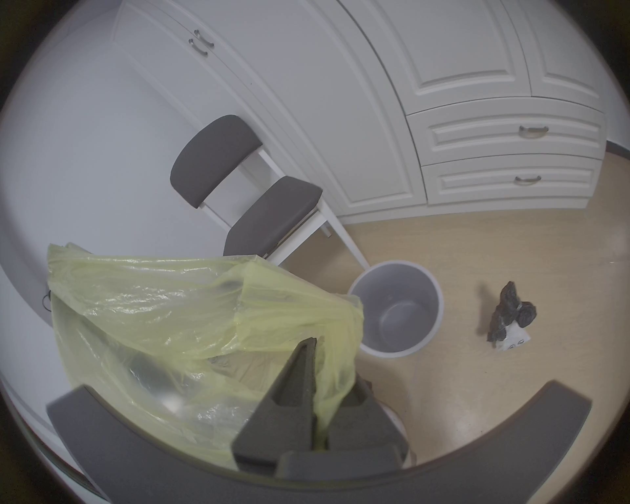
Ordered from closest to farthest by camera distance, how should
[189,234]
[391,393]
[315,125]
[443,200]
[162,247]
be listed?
[391,393]
[315,125]
[443,200]
[162,247]
[189,234]

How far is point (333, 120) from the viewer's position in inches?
18.30

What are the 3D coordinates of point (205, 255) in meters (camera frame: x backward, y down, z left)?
(-0.890, 0.015, 0.642)

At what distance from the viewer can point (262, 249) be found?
1.366 feet

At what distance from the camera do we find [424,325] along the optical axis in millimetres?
459

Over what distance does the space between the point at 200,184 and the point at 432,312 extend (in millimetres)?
880

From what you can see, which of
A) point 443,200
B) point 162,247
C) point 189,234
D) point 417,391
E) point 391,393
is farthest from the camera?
point 189,234

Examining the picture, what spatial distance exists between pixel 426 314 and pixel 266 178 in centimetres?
90.3

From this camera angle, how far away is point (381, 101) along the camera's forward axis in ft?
1.193

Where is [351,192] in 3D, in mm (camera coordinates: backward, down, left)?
(-724, -265, -161)

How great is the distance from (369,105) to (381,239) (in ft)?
1.770

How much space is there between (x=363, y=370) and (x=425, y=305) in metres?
0.296

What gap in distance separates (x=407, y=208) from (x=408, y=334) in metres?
0.509

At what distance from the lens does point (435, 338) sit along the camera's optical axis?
421 millimetres

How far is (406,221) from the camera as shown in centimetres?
72.4

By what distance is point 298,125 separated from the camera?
0.518 metres

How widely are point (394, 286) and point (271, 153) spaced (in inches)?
27.70

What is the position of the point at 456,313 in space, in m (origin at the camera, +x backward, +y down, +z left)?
(-0.421, 0.191, -0.443)

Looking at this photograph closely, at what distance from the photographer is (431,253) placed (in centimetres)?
57.6

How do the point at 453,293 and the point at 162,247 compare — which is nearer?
the point at 453,293

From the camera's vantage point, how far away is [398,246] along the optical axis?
68.3 cm

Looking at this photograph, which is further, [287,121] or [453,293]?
[287,121]

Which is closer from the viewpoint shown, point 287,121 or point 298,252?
point 287,121
